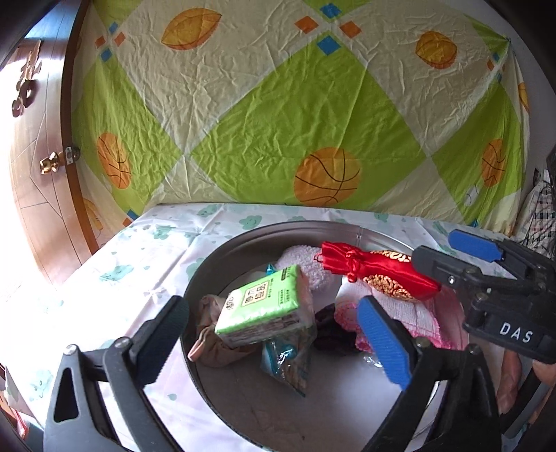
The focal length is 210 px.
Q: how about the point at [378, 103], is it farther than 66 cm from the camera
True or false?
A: False
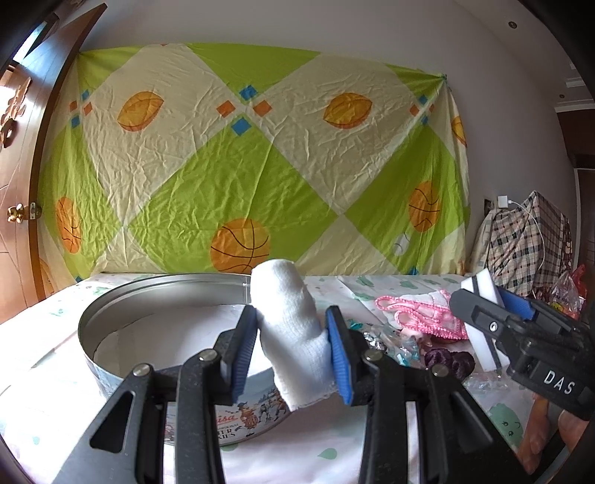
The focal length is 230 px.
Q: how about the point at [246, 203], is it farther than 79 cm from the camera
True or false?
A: False
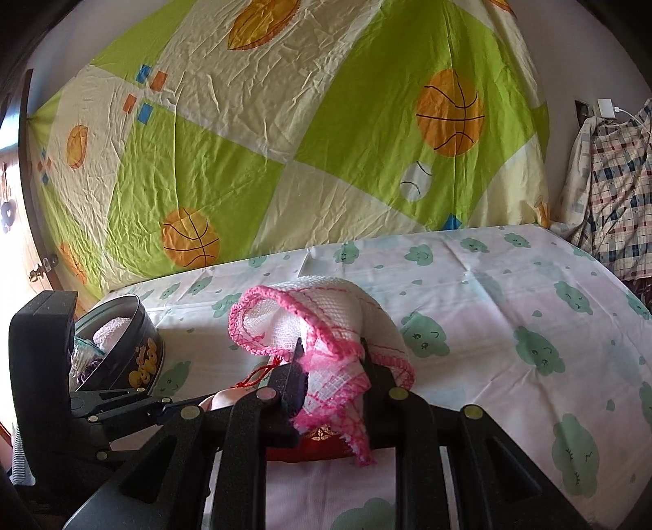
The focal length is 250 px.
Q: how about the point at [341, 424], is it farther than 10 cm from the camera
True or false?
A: False
